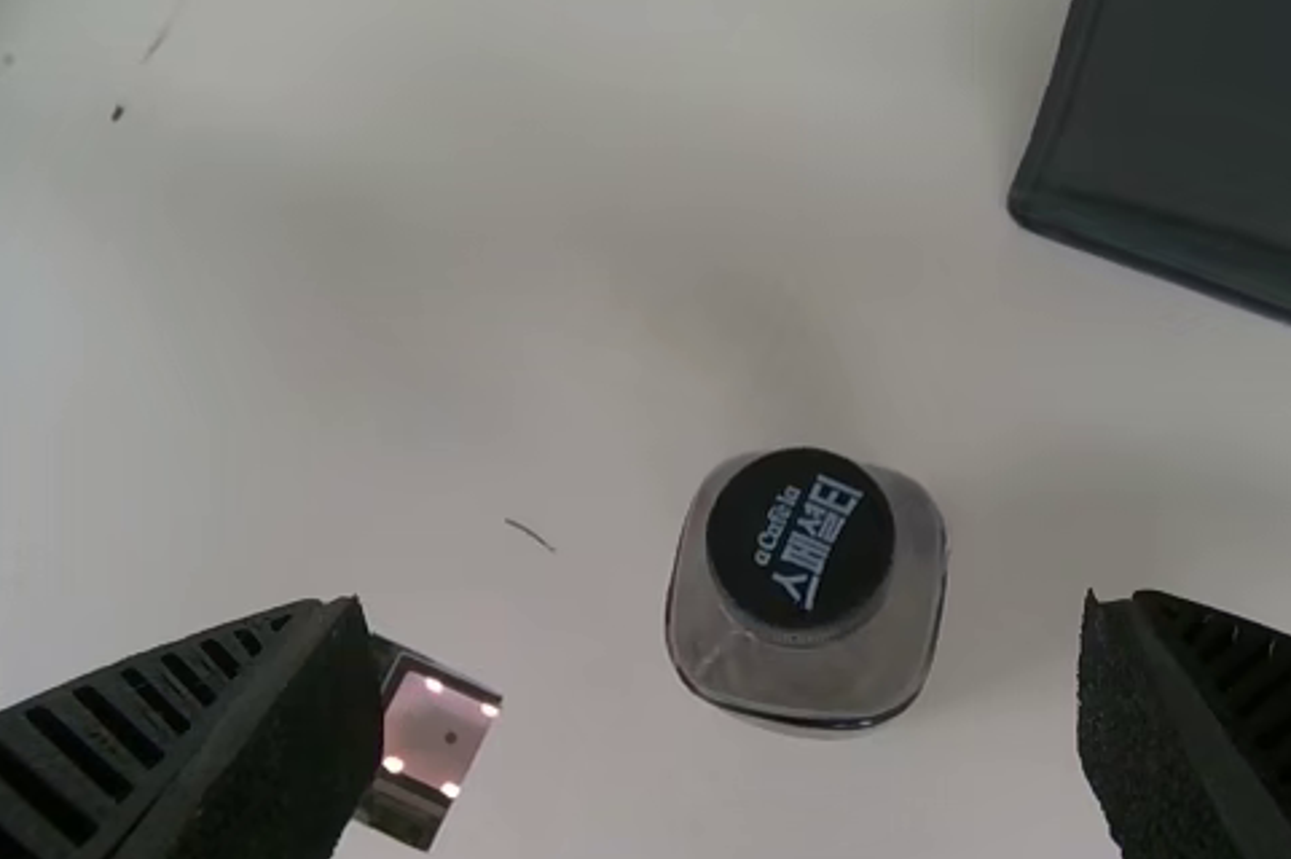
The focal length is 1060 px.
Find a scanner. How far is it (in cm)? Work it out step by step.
Pixel: (433, 734)
Edge pixels: (365, 821), (442, 668)
Size in the image = √((442 - 365)² + (821 - 668)²) = 171 px
True size ≈ 5.9 cm
Depth = focal length · true size / size in the image = 1060 · 5.9 / 171 = 36.6 cm
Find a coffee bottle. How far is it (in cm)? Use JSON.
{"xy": [809, 591], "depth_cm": 21.1}
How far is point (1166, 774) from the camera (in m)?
0.092
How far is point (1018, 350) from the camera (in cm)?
39.5
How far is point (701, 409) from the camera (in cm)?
39.3
